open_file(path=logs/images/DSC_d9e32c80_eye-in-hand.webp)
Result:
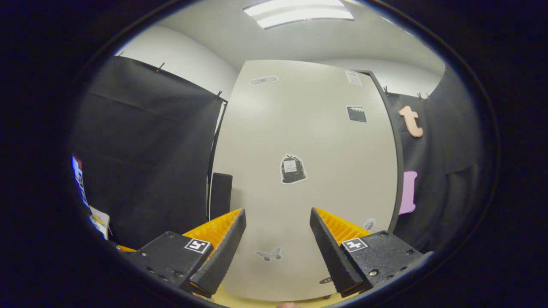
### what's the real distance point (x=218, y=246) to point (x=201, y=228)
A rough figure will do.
30 millimeters

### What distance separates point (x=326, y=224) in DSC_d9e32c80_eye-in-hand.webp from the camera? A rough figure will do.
107 millimeters

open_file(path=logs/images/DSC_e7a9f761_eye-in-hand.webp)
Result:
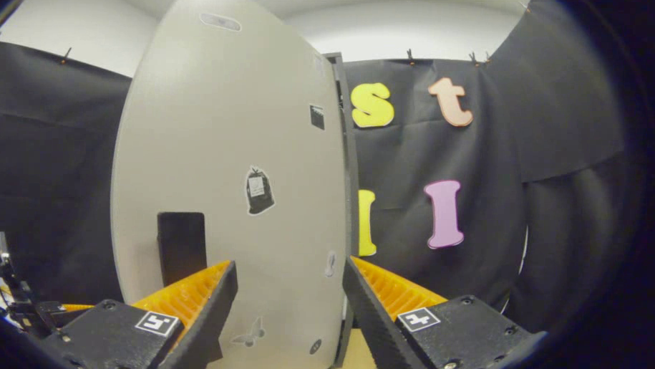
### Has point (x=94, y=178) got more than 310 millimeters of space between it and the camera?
Yes

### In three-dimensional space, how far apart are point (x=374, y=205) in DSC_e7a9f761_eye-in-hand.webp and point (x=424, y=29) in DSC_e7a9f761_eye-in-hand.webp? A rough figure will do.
1061 millimeters

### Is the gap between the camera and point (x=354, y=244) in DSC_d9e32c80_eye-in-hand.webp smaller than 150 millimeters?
Yes

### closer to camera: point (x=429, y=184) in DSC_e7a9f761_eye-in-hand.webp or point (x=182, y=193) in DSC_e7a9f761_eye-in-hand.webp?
Point (x=182, y=193) in DSC_e7a9f761_eye-in-hand.webp

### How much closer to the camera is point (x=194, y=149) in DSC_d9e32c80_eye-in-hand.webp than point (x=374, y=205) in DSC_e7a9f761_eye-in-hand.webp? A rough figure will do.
232 millimeters

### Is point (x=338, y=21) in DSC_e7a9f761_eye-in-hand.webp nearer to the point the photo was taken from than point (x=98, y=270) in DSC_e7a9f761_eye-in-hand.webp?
No

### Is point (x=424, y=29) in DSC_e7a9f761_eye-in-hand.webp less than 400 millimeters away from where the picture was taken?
No

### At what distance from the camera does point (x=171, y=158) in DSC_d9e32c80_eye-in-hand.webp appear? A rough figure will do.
489 millimeters

